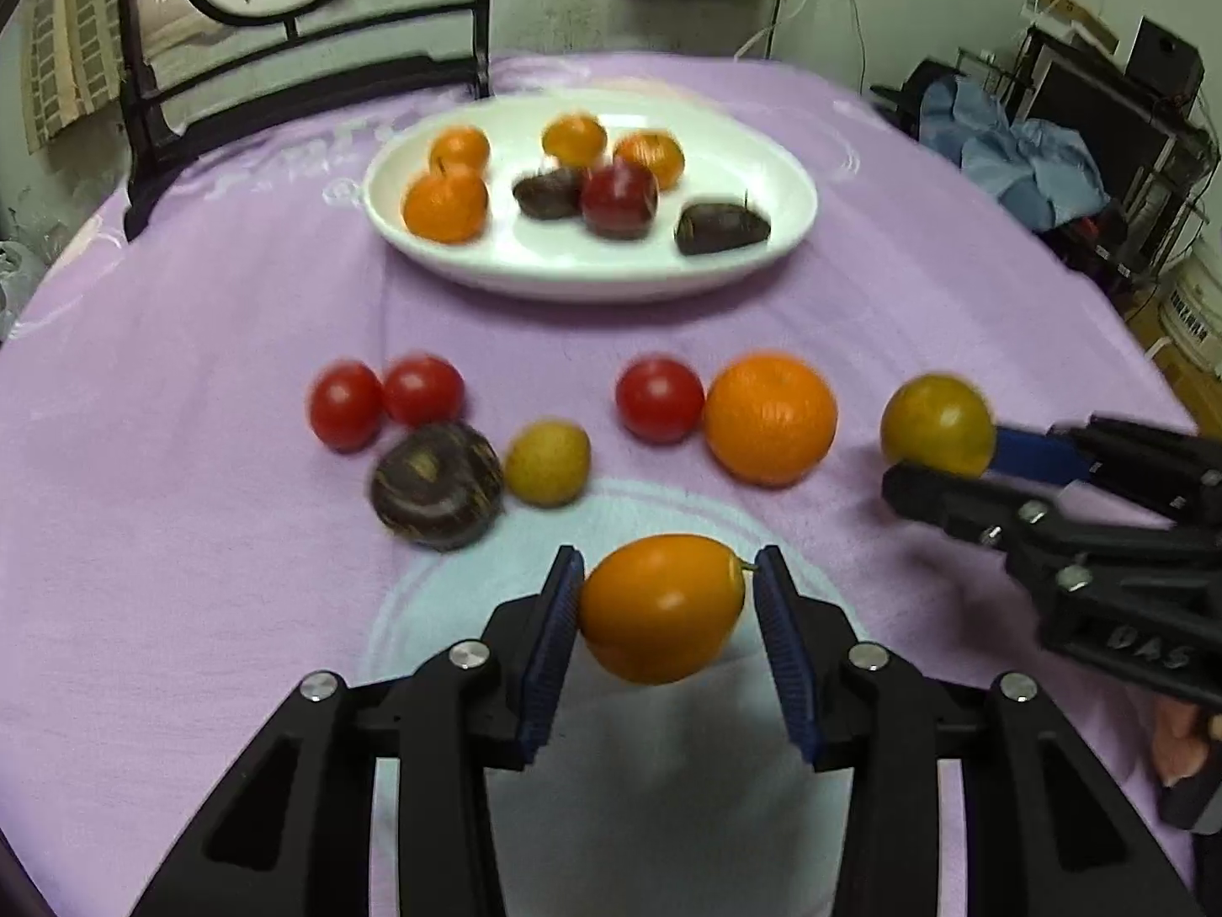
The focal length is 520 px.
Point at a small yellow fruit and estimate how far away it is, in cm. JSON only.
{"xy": [547, 463], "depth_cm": 14.8}
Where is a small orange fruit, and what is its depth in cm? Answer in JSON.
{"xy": [772, 413], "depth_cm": 15.3}
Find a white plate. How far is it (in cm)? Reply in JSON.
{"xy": [589, 273], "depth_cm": 18.3}
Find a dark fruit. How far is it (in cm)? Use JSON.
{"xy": [617, 193], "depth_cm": 22.5}
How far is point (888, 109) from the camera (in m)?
1.054
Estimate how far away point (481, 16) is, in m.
0.304
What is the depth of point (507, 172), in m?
0.288
